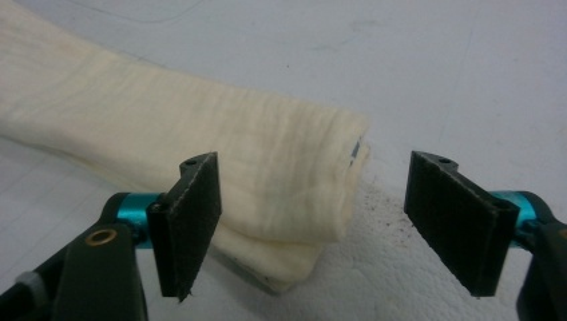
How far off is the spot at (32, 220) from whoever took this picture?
128 mm
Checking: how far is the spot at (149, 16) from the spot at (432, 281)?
260 mm
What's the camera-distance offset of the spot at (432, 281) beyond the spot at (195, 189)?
34 mm
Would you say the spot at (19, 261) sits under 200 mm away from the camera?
Yes
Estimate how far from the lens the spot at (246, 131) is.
128 mm
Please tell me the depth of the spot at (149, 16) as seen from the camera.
231 mm
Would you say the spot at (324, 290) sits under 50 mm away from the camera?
No
